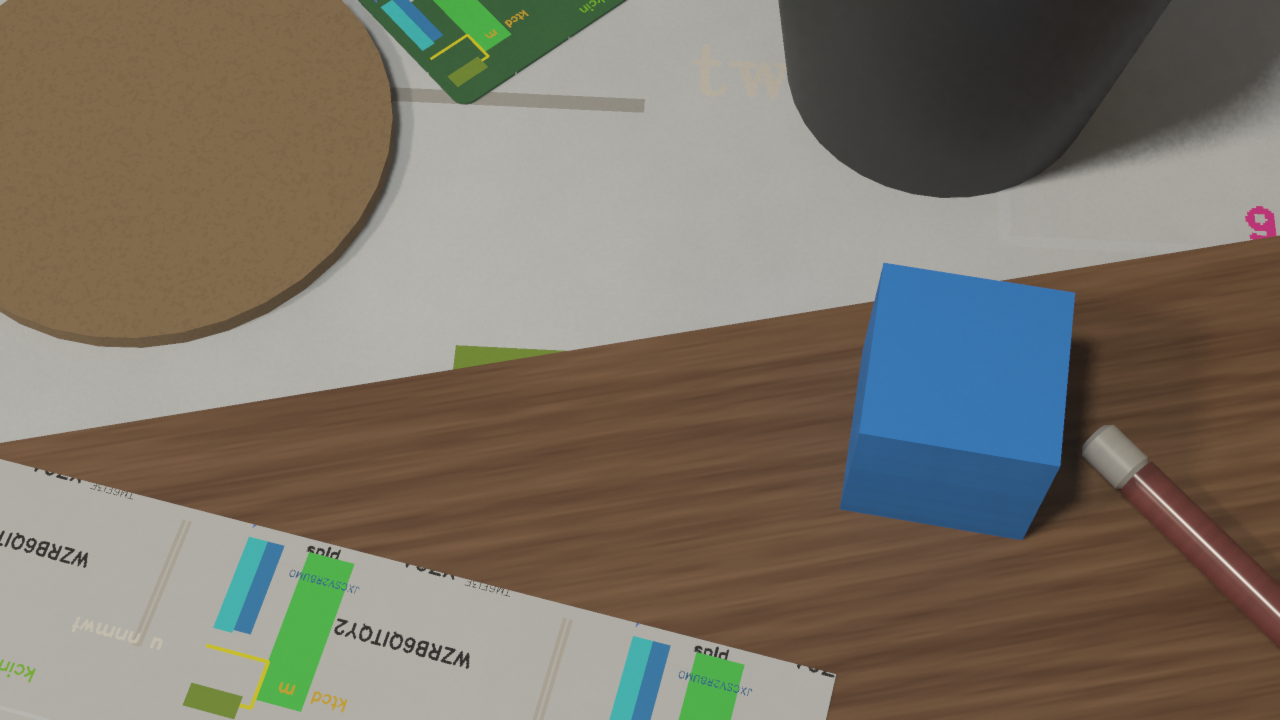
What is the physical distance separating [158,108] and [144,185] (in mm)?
18

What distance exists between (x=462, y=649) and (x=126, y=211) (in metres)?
0.111

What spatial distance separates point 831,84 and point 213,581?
0.143m

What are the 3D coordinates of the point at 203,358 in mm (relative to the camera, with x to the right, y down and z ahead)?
(-82, 0, 337)

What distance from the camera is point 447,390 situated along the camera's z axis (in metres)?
0.333

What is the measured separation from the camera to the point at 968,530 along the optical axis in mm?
320

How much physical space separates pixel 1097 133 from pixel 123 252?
19.3cm

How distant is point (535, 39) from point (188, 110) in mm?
71

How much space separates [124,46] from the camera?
365mm

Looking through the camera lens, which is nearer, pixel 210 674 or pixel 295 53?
pixel 210 674

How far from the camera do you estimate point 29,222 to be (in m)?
0.346

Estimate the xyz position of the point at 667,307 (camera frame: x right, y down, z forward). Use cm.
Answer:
(0.5, -1.0, 34.2)

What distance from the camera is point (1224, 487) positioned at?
324 mm

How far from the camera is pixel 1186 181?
35.4 centimetres

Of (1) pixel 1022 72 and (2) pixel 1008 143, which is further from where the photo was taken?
(2) pixel 1008 143

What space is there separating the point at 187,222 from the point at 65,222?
0.024 meters

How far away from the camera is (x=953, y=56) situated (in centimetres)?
30.0

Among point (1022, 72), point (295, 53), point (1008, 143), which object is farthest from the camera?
point (295, 53)

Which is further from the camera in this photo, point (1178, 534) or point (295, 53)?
point (295, 53)

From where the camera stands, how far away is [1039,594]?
0.315 m

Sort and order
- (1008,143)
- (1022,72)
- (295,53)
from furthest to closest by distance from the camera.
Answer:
(295,53) > (1008,143) > (1022,72)

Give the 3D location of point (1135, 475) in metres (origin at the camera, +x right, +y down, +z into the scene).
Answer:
(0.087, 0.020, 0.317)

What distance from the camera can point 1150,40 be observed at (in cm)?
37.0
